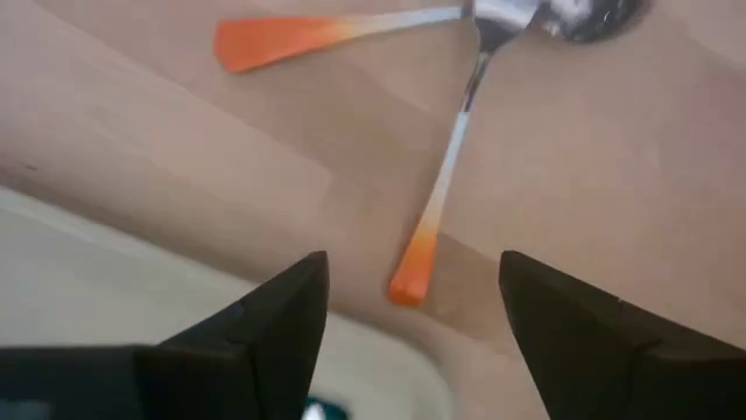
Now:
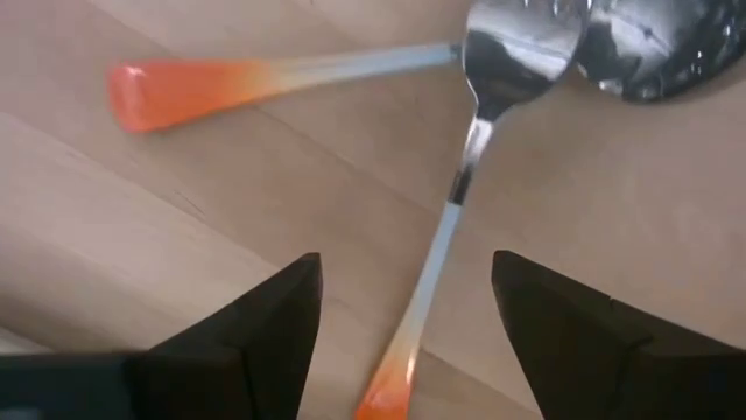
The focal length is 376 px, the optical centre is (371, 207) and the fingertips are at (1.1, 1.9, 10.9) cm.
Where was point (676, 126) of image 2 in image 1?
[598, 61]
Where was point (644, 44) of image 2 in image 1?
[575, 8]
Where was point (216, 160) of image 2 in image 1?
[292, 93]
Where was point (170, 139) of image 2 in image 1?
[260, 77]
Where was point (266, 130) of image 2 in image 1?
[331, 70]
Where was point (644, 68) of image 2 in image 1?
[576, 22]
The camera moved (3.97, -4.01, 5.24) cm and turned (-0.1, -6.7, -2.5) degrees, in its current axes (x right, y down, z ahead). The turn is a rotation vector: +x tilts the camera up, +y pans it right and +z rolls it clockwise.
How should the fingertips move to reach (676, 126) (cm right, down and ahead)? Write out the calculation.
Same point in image 1: (598, 61)
Lens distortion: small
Without the rotation = (598, 61) rotated by (0.1, 6.7, 2.5) degrees = (670, 60)
Disparity in y = 60 − 126 = -66 px
Pixels from centre = 60 − 207 = -147 px
Depth = (focal length × move down − pixels from centre × move ahead) ÷ disparity = (376 × (-4.01) − (-147) × 5.24) ÷ (-66) = (-1507.76 − (-770.28)) ÷ (-66) = -737.48 ÷ (-66) = 11.2 cm
Right of the camera ≈ 9.3 cm
Down from the camera ≈ -2.4 cm
Offset = (right, down, depth) − fingertips = (9.3, -2.4, 11.2) − (1.1, 1.9, 10.9) = (8.2, -4.3, 0.3) cm
Between the fingers? no
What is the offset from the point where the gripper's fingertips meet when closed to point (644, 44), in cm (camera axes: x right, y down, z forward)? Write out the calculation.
Same point in image 1: (575, 8)
Lens distortion: small
Without the rotation = (575, 8) rotated by (0.1, 6.7, 2.5) degrees = (646, 3)
Disparity in y = 3 − 44 = -41 px
Pixels from centre = 3 − 207 = -204 px
Depth = (focal length × move down − pixels from centre × move ahead) ÷ disparity = (376 × (-4.01) − (-204) × 5.24) ÷ (-41) = (-1507.76 − (-1068.96)) ÷ (-41) = -438.8 ÷ (-41) = 10.7 cm
Right of the camera = (x − centre x) × depth ÷ focal length = (644 − 371) × 10.7 ÷ 376 = 7.8 cm
Down from the camera = (y − centre y) × depth ÷ focal length = (44 − 207) × 10.7 ÷ 376 = -4.6 cm
Offset = (right, down, depth) − fingertips = (7.8, -4.6, 10.7) − (1.1, 1.9, 10.9) = (6.7, -6.5, -0.2) cm
Between the fingers? no
